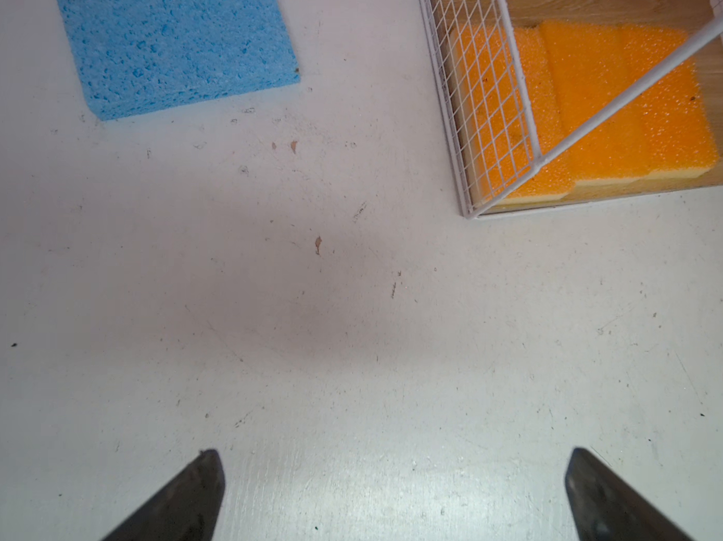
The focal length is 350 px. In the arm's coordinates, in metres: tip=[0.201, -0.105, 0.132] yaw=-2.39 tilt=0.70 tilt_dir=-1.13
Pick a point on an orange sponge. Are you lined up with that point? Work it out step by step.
Orange sponge: at (676, 126)
Going straight down, the gripper lands at: (337, 403)
Offset right in the picture ≈ 0.250 m
Offset up in the picture ≈ 0.189 m
Picture right, in the arm's axes = (cos(yaw), sin(yaw)) = (cos(-2.39), sin(-2.39)) = (-0.731, -0.683)
Picture up, in the arm's axes = (-sin(yaw), cos(yaw)) = (0.683, -0.731)
Move = offset right · picture right + offset up · picture up = 0.250 · (-0.731, -0.683) + 0.189 · (0.683, -0.731) = (-0.054, -0.309) m
New position = tip + move = (0.201, -0.105) + (-0.054, -0.309) = (0.147, -0.414) m
Length of the move = √((-0.054)² + (-0.309)²) = 0.314 m
Lined up (within 0.02 m)? 0.314 ≥ 0.02, so no
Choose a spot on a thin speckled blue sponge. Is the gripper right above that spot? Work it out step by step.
Thin speckled blue sponge: at (180, 37)
Going straight down, the gripper lands at: (337, 403)
Offset right in the picture ≈ -0.104 m
Offset up in the picture ≈ 0.205 m
Picture right, in the arm's axes = (cos(yaw), sin(yaw)) = (cos(-2.39), sin(-2.39)) = (-0.731, -0.683)
Picture up, in the arm's axes = (-sin(yaw), cos(yaw)) = (0.683, -0.731)
Move = offset right · picture right + offset up · picture up = -0.104 · (-0.731, -0.683) + 0.205 · (0.683, -0.731) = (0.216, -0.079) m
New position = tip + move = (0.201, -0.105) + (0.216, -0.079) = (0.417, -0.184) m
Length of the move = √(0.216² + (-0.079)²) = 0.230 m
Lined up (within 0.02 m)? 0.230 ≥ 0.02, so no
